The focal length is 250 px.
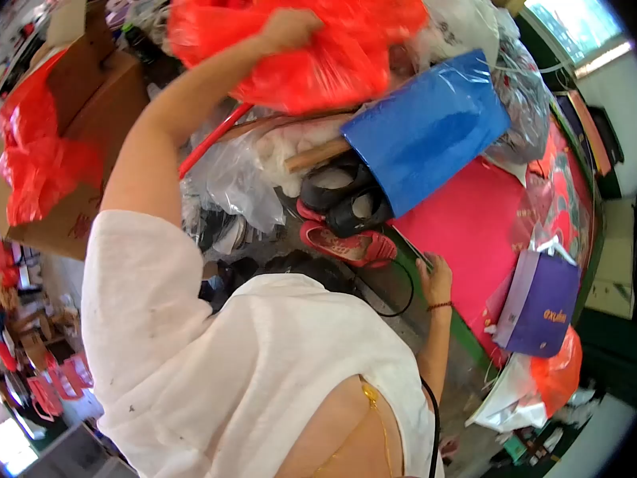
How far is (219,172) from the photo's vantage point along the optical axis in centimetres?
49.0

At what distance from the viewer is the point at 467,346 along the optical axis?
2.123 ft

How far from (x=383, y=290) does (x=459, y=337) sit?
337 millimetres

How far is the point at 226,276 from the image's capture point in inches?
38.44

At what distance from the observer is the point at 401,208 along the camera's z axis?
0.519 metres

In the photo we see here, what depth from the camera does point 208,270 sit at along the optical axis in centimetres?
104.9

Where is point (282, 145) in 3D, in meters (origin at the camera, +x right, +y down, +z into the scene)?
(-0.068, -0.183, 0.452)

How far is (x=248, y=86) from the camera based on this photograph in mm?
345

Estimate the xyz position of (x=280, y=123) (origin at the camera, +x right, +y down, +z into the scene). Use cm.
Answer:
(-7.7, -24.4, 47.5)

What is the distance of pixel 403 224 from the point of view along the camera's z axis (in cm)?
64.3

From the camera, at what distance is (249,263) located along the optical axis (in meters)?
1.072

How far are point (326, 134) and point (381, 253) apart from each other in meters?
0.291

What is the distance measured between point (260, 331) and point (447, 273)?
410mm

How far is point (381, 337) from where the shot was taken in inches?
10.61

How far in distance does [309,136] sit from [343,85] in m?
0.143

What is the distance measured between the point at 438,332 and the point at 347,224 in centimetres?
29.2

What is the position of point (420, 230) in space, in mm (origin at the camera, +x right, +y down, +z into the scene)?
(288, -23, 653)

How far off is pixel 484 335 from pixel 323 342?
2.588 ft
